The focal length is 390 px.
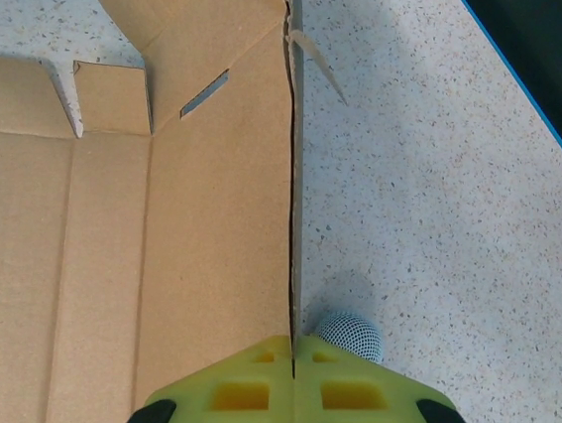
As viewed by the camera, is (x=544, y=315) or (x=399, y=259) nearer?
(x=399, y=259)

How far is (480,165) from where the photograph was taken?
0.350m

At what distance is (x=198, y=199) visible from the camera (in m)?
0.194

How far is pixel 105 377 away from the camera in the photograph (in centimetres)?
24.8

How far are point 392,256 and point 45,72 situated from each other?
0.286 metres

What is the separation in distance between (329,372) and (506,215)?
34.3 centimetres

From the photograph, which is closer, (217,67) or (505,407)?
(217,67)

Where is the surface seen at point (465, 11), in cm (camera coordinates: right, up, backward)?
(18.0, 19.5, -37.2)

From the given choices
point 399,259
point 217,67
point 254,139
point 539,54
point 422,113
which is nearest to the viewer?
point 254,139

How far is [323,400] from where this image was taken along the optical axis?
7.0 centimetres

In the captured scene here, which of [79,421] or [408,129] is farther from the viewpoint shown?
[408,129]

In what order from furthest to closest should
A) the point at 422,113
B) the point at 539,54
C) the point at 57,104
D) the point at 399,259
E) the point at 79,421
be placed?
1. the point at 539,54
2. the point at 422,113
3. the point at 399,259
4. the point at 57,104
5. the point at 79,421

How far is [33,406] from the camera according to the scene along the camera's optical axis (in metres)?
0.235

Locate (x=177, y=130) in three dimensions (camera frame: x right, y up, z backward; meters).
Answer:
(-0.060, 0.047, -0.228)

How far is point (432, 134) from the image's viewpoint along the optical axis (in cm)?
34.1

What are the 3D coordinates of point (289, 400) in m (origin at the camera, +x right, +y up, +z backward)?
(0.001, -0.031, -0.063)

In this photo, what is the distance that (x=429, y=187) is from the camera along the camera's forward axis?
0.332m

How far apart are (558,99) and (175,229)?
1.283 ft

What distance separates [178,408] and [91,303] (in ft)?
0.721

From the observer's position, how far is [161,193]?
24.8cm

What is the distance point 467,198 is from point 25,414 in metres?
0.363

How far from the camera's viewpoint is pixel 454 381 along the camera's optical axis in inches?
12.31
